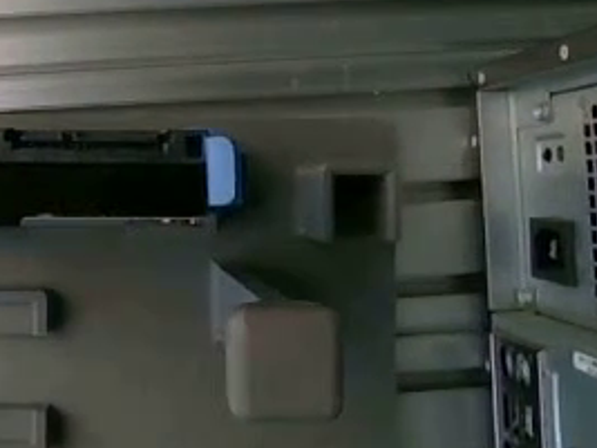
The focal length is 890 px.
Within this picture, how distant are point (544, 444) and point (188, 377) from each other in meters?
0.135

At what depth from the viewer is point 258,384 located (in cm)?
23.1

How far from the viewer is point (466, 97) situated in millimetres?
390

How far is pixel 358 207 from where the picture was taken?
1.175 feet

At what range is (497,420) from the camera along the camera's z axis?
38.0 centimetres

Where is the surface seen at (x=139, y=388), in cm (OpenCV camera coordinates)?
(-6.5, 6.7, 36.2)

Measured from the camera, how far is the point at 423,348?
0.390 metres

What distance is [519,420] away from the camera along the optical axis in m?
0.363

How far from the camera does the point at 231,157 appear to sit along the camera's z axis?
8.18 inches

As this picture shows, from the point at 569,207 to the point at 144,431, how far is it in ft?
0.610

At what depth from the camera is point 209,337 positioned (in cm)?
36.7

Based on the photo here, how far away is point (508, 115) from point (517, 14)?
0.047 m

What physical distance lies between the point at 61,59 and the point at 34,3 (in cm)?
2.6

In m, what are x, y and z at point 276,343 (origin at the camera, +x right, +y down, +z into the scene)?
(-0.006, 0.030, 0.232)

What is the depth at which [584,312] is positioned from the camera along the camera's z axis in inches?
13.25

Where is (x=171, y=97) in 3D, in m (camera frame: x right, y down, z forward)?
(-0.054, -0.053, 0.367)

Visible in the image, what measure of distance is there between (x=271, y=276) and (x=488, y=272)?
90 mm

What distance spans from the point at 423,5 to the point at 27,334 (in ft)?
0.707
